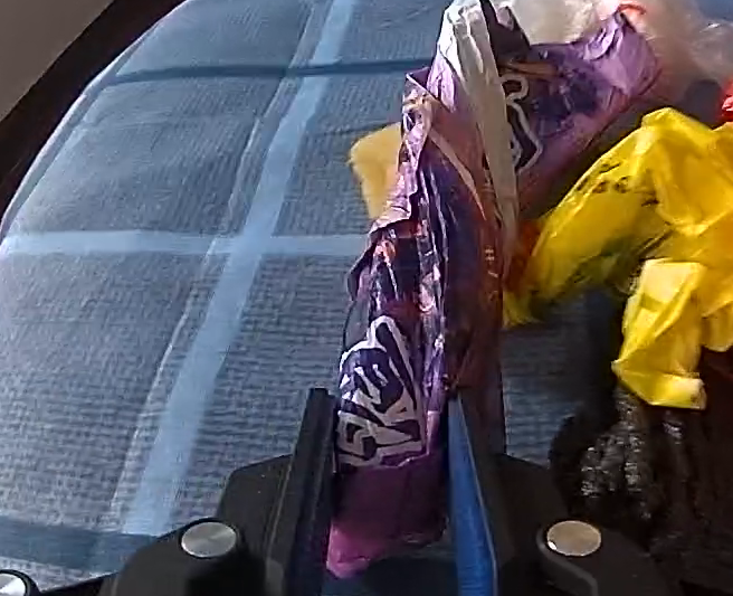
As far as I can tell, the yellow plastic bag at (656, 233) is 0.12 meters from the camera.
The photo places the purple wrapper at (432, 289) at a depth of 0.13 meters.
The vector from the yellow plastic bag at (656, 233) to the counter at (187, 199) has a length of 0.16 meters.
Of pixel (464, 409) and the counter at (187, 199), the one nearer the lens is pixel (464, 409).
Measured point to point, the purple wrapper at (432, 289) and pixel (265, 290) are 0.08 meters apart.
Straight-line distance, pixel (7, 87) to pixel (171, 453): 1.63 meters.
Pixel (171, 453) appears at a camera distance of 0.16 meters.
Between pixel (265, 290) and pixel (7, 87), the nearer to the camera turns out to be pixel (265, 290).
